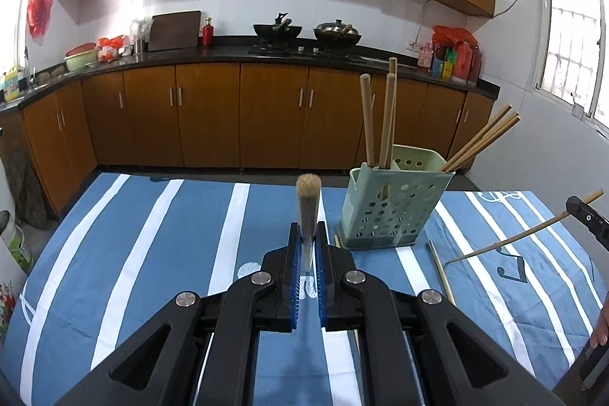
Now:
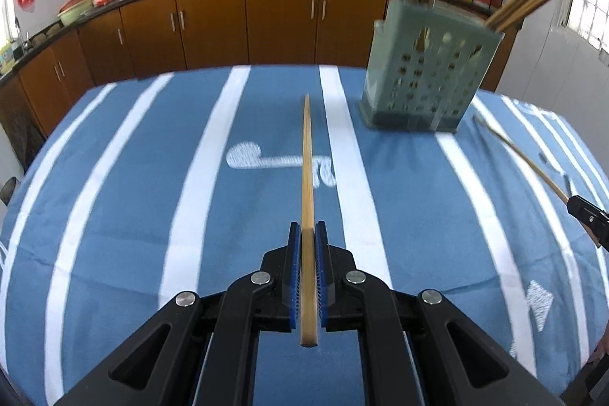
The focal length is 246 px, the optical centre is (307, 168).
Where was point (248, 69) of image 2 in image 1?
[247, 187]
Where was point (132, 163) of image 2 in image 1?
[160, 266]
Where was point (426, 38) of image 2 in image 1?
[388, 190]
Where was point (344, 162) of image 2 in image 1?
hidden
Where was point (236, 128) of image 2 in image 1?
[242, 248]
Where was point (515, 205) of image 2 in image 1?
[459, 298]
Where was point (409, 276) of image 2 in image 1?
hidden
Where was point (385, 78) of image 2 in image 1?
[355, 217]
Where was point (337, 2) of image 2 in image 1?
[324, 91]
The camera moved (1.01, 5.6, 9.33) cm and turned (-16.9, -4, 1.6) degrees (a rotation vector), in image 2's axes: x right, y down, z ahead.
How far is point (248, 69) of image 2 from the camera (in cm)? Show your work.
Same point in image 1: (247, 187)
Lens distortion: too large to triangulate
Depth ≈ 33.8 cm
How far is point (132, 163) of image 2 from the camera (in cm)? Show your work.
Same point in image 1: (160, 266)
Lens distortion: too large to triangulate
Depth ≈ 20.6 cm
